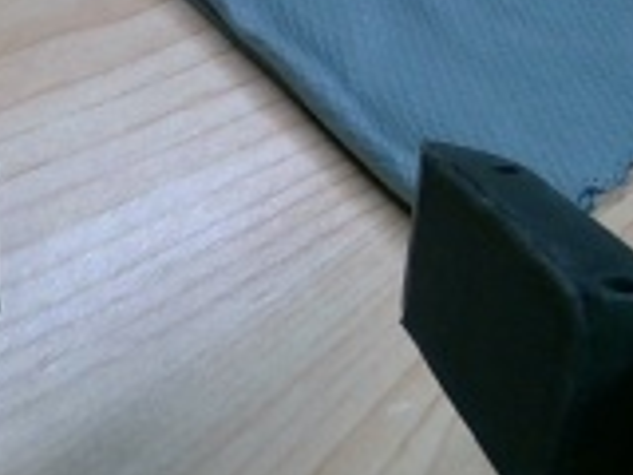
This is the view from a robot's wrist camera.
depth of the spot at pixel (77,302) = 14 centimetres.
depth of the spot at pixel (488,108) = 20 centimetres.
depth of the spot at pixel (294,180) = 17 centimetres.
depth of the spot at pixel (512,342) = 8 centimetres.
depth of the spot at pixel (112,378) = 13 centimetres.
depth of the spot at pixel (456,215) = 9 centimetres.
